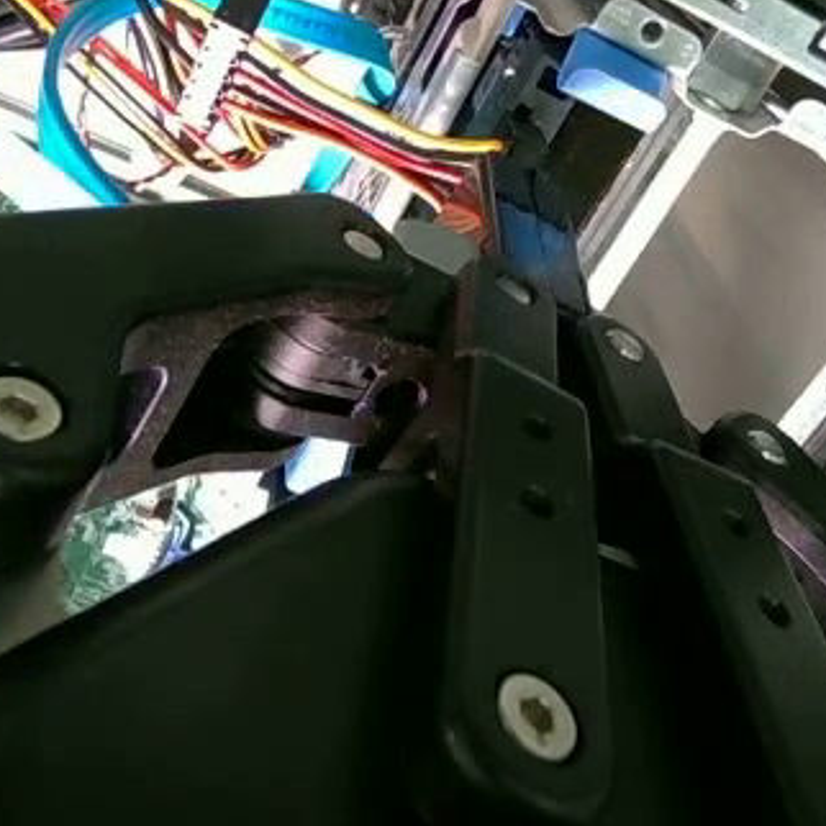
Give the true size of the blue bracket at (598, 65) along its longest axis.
17 mm or so.
